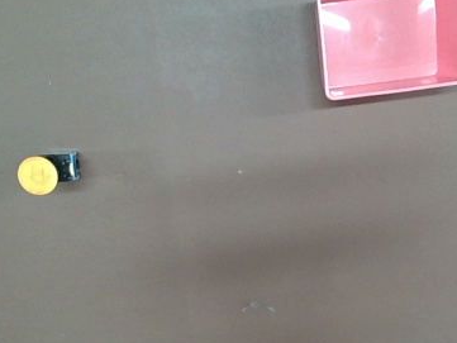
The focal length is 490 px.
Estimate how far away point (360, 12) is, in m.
0.521
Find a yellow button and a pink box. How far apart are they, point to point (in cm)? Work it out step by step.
Yellow button: at (36, 171), depth ≈ 48.2 cm
Pink box: at (393, 27), depth ≈ 52.5 cm
Offset across the image ≈ 39.8 cm
Depth offset = 52.5 - 48.2 = 4.3 cm
Distance = √(offset across the image² + depth offset²) = √(39.8² + 4.3²) = 40.0 cm
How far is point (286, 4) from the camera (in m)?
0.519
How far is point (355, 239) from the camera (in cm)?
58.9
